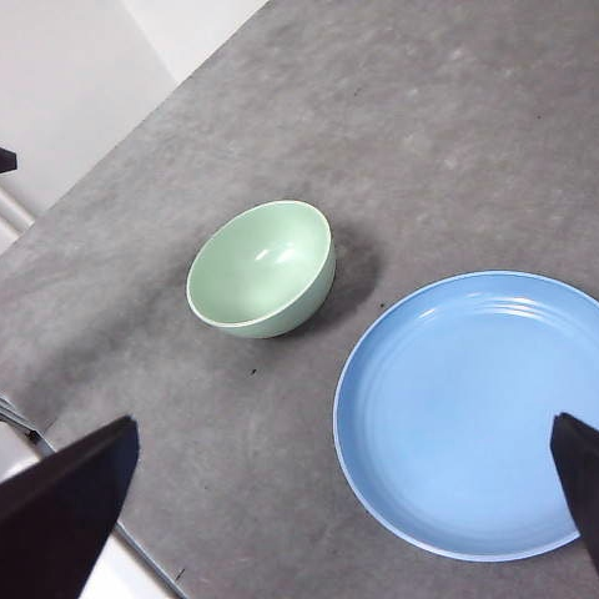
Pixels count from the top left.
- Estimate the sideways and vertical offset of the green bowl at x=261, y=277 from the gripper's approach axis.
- Left by 8.0 centimetres, then down by 10.5 centimetres.
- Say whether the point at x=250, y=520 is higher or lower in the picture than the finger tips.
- Lower.
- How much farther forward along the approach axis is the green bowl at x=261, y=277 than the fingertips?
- 40.5 centimetres.
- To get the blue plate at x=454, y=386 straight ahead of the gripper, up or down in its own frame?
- Down.
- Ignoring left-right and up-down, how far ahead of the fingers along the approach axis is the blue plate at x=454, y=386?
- 23.8 centimetres.
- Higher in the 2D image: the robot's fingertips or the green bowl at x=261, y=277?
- The green bowl at x=261, y=277.
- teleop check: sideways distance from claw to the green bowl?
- Left by 8.0 centimetres.
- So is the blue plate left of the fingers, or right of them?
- Right.
